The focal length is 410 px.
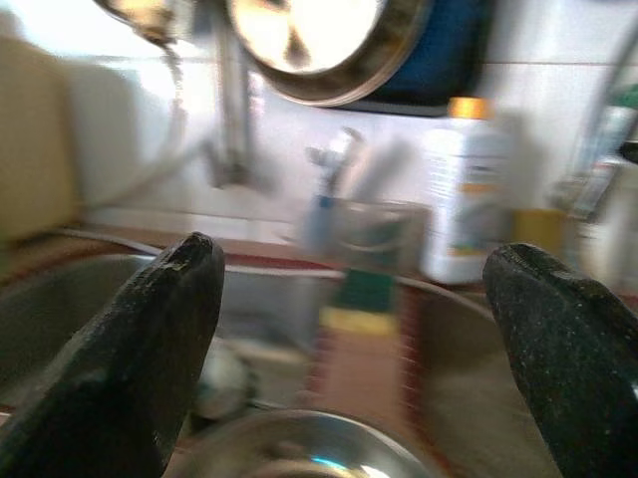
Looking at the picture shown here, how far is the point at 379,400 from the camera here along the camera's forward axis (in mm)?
291

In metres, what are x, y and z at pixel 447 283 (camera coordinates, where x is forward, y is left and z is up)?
(0.498, -0.161, -0.065)

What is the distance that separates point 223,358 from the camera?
1.569 feet

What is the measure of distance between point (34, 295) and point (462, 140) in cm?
56.1

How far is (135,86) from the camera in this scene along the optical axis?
2.032ft

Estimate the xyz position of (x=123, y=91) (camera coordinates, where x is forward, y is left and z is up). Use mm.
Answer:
(625, 306, 220)

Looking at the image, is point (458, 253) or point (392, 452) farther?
point (458, 253)

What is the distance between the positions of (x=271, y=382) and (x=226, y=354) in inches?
3.53

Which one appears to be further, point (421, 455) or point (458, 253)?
point (458, 253)

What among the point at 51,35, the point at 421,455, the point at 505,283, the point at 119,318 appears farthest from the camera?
the point at 51,35

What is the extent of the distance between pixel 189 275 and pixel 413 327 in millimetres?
359

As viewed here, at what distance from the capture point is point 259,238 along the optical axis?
0.642 meters

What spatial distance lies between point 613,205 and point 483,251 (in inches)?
5.95

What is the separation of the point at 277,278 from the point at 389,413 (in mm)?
295

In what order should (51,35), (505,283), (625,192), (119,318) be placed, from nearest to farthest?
(119,318) → (505,283) → (625,192) → (51,35)

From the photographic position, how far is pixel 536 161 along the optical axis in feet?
1.738

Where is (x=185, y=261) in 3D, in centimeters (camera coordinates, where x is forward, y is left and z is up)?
(8.1, 2.7, -0.6)

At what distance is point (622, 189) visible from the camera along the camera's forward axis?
0.453 metres

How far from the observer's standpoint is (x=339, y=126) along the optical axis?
571mm

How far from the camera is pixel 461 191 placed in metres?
0.463

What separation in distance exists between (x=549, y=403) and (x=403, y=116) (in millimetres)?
520

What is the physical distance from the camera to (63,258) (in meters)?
0.560
